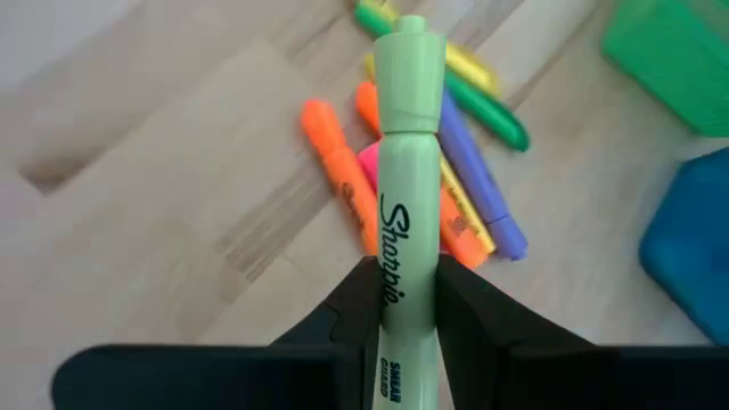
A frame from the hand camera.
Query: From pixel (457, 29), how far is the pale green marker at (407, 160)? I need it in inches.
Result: 7.2 inches
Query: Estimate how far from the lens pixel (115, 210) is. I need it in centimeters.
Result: 18.4 centimeters
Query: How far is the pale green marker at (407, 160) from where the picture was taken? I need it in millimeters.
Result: 92 millimeters
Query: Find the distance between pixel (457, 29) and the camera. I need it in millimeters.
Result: 237 millimeters
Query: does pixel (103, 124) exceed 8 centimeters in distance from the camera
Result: Yes
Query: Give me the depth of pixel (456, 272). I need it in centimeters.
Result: 9.2 centimeters
